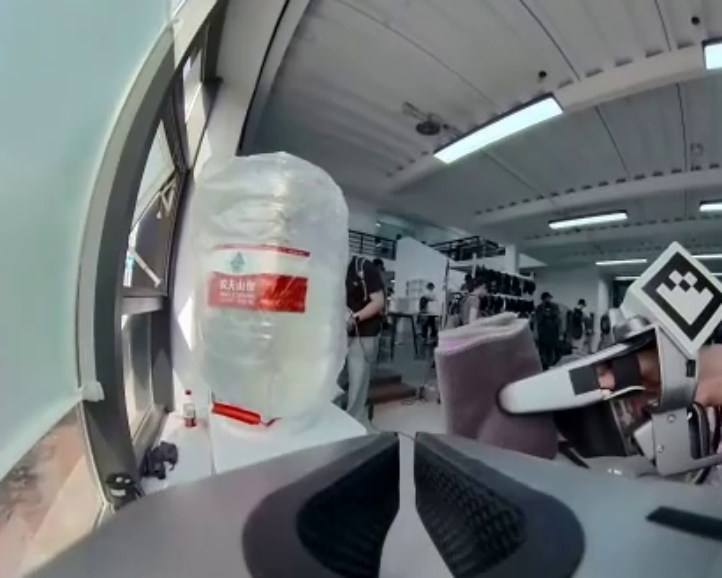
[request] Need to know how much deeper point column 405, row 365 is than point column 307, row 221.
A) 2.35 metres
B) 3.38 metres
[reply] B) 3.38 metres
[request] how far away is point column 349, row 517 from the camera in this shot
A) 0.07 metres
B) 0.03 metres
C) 0.01 metres
[reply] A) 0.07 metres
[request] What's the depth to point column 523, row 205?
A) 1.68 metres
B) 3.67 metres
[reply] B) 3.67 metres
